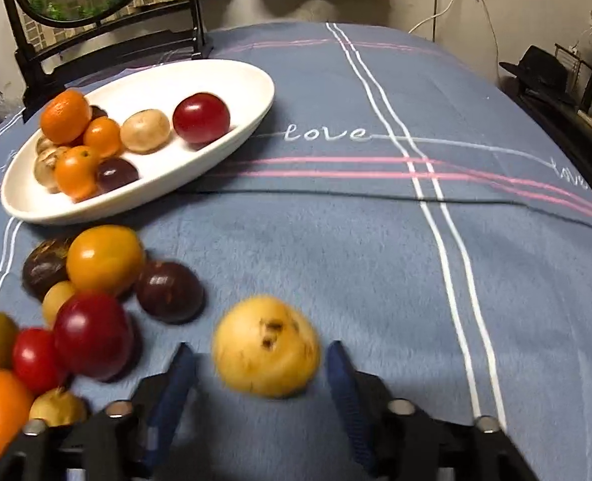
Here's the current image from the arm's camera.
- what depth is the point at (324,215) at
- 6.7in
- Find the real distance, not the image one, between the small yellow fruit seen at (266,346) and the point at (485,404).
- 3.9in
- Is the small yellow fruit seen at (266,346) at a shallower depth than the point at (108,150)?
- yes
